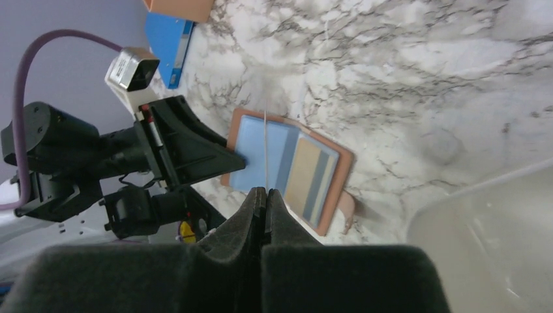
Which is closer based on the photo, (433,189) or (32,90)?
(433,189)

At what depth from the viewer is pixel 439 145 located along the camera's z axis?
218 mm

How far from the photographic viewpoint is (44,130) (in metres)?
0.273

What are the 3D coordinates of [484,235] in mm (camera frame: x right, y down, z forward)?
(149, 56, 203)

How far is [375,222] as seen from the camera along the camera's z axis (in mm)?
268

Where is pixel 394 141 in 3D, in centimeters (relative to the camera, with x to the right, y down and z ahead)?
(10.1, -1.4, 24.5)

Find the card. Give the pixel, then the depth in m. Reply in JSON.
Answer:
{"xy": [265, 141], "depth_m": 0.333}

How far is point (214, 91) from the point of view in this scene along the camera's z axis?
1.519ft

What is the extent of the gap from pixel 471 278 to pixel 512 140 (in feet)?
0.348

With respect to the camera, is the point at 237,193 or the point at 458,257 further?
the point at 237,193

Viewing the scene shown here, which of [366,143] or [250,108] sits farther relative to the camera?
[250,108]

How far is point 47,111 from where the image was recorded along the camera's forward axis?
0.911 feet

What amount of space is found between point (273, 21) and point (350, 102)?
15.0cm

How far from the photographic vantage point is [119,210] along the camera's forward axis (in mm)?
484

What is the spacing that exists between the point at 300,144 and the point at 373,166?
3.72 inches

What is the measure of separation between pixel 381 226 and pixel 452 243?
6.0 centimetres

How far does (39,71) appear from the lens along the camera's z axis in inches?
23.10

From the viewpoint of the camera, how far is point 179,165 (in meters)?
0.324
